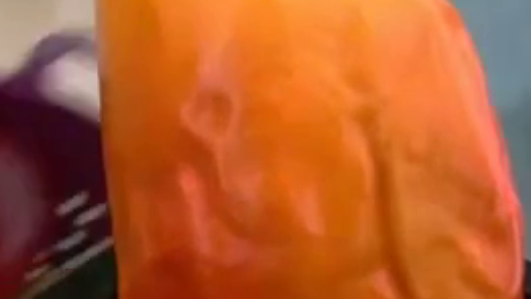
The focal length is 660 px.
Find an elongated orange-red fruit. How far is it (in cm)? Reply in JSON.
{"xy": [310, 190], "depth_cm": 7.6}
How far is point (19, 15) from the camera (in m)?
0.44
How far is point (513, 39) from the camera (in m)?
2.52
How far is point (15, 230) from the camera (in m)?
0.15
